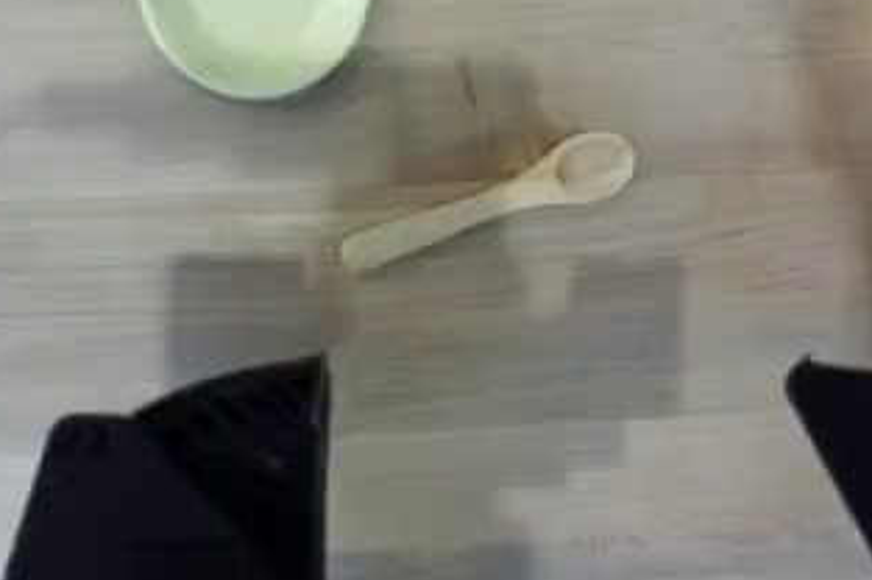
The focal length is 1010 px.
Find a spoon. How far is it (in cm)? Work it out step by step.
Pixel: (580, 174)
Opposite edges: (343, 242), (633, 154)
Size in the image = sqrt((633 - 343)^2 + (242 - 154)^2) = 303 px
Real size ≈ 11.0 cm
Distance from the camera = focal length * real size / size in the image = 1010 * 11.0 / 303 = 36.7 cm
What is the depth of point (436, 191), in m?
0.370
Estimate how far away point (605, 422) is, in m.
0.384
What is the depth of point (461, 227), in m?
0.367
